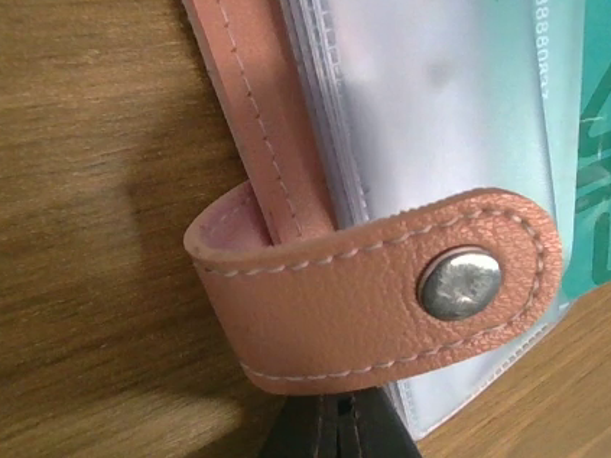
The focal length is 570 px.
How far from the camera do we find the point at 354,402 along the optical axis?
79mm

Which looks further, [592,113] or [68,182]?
[592,113]

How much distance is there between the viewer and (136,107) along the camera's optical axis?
68mm

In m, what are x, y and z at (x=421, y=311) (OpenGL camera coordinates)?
(0.013, -0.009, -0.063)

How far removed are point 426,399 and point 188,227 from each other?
51 millimetres

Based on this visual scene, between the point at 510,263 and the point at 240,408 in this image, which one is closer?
the point at 510,263

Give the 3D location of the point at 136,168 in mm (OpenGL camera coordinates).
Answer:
(-21, 8, -70)

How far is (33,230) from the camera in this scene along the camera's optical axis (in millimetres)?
66

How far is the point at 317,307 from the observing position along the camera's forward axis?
0.06 meters

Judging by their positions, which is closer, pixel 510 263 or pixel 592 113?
pixel 510 263

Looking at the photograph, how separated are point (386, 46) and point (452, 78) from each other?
0.50 inches

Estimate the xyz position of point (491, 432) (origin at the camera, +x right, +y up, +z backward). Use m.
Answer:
(0.045, -0.049, -0.137)

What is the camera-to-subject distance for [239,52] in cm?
6.6

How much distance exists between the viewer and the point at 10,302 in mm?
67

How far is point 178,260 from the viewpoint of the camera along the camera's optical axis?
77 mm

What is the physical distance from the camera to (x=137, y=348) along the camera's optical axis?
7.8 cm

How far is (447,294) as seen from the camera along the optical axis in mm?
61

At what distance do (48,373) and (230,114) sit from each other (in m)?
0.04

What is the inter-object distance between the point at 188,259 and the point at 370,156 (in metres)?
0.03
